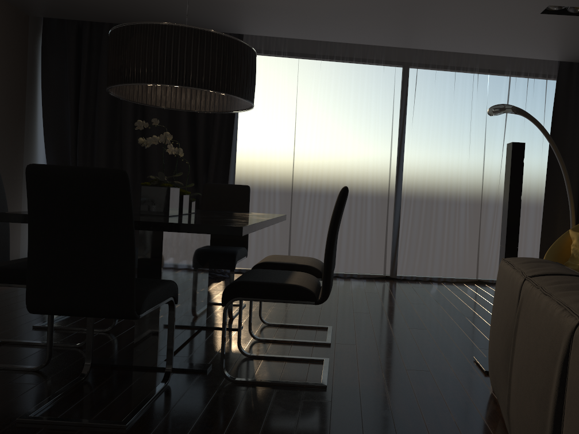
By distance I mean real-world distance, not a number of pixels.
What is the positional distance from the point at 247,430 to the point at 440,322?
2220mm

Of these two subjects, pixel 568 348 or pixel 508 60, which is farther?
pixel 508 60

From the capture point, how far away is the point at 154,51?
258cm

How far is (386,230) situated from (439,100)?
63.3 inches

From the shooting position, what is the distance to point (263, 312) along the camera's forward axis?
392cm

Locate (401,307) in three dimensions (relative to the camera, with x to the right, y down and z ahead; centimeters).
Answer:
(96, 78, 426)

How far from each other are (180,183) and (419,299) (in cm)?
276

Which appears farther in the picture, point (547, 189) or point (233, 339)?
point (547, 189)

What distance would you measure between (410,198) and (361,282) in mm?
1117

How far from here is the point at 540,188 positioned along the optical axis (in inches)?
224

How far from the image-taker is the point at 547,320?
1.35 m

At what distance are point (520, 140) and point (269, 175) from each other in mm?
2909

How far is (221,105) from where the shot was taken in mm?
3115

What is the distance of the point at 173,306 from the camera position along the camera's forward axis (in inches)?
96.0

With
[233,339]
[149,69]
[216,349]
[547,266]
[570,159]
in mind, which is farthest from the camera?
[570,159]

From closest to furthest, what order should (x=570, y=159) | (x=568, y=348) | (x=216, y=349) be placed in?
(x=568, y=348) < (x=216, y=349) < (x=570, y=159)

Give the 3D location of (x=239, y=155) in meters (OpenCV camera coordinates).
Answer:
(-0.55, -0.68, 5.68)

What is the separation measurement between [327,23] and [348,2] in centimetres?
57

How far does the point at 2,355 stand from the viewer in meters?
2.76

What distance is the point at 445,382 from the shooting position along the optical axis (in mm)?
2513

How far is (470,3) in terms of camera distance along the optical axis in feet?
12.6

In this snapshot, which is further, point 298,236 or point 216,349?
point 298,236

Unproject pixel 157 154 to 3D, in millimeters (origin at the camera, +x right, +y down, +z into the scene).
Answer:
(-1375, -657, 5496)
